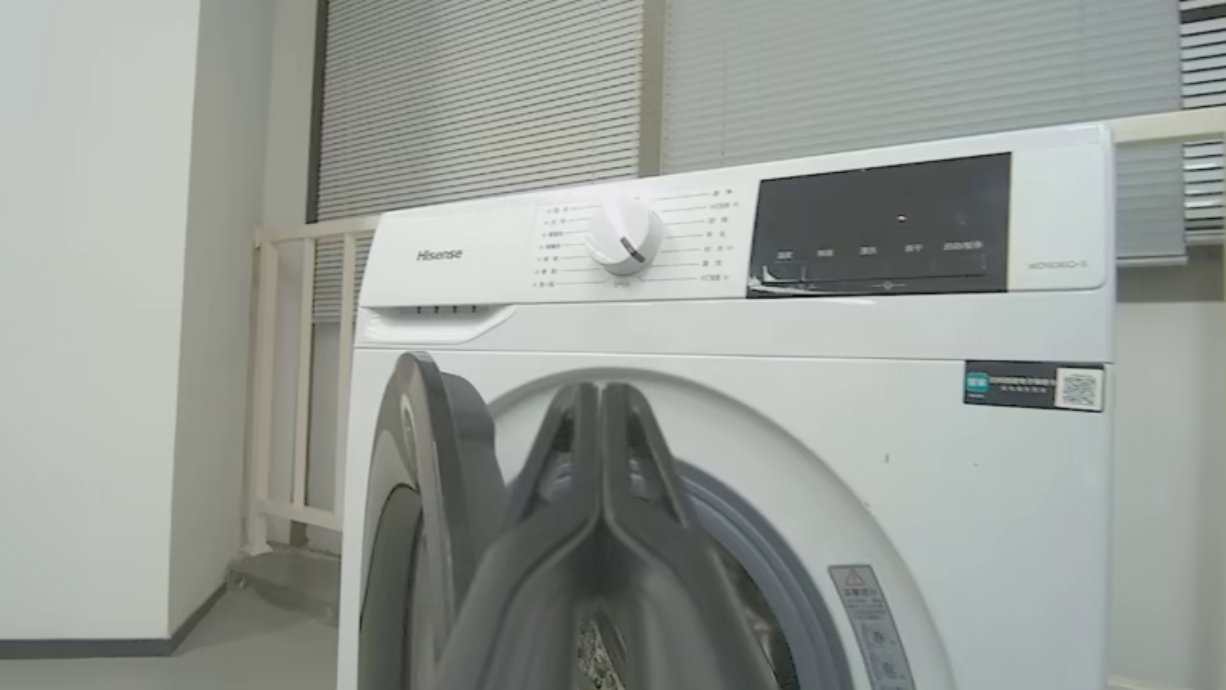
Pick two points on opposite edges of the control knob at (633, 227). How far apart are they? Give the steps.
True span ≈ 5.4 cm
Edges: (602, 266), (651, 207)
Span in pixels = sqrt((651 - 602)^2 + (266 - 207)^2) = 77 px
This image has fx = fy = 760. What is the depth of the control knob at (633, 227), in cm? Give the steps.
Distance = focal length * true span / span in pixels = 760 * 5.4 / 77 = 53.3 cm
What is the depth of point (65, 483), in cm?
159.3
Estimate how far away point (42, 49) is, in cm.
156.8
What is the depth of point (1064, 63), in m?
1.025
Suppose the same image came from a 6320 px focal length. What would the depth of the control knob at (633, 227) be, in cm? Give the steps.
Distance = focal length * true span / span in pixels = 6320 * 5.4 / 77 = 443.2 cm
